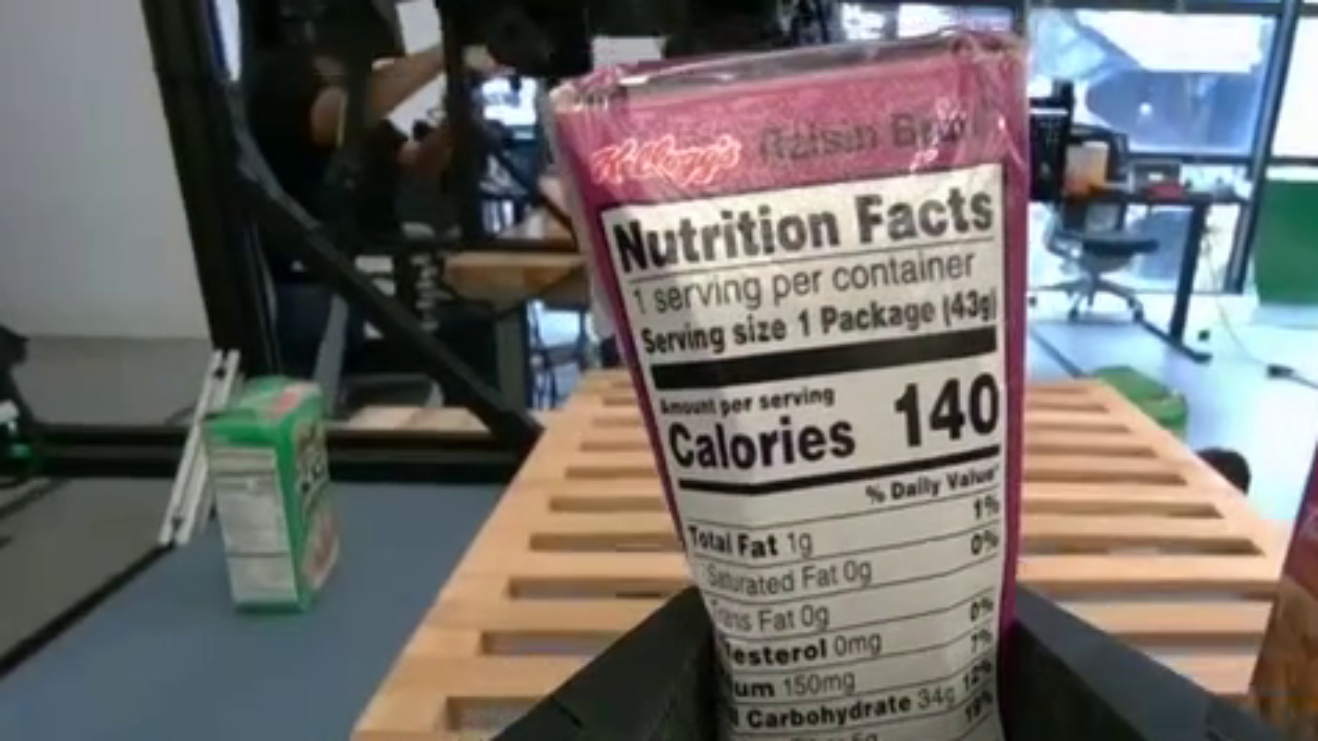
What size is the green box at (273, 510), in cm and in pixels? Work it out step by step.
True size ~ 13.9 cm
Opposite edges: (259, 378), (285, 610)
Size in pixels = sqrt((285 - 259)**2 + (610 - 378)**2) = 233 px
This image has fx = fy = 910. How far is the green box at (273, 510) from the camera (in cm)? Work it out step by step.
Depth = focal length * true size / size in pixels = 910 * 13.9 / 233 = 54.3 cm
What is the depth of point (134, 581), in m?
0.57
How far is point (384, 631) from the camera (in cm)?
52.3
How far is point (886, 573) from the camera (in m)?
0.09
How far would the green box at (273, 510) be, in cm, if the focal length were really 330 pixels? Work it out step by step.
Depth = focal length * true size / size in pixels = 330 * 13.9 / 233 = 19.7 cm
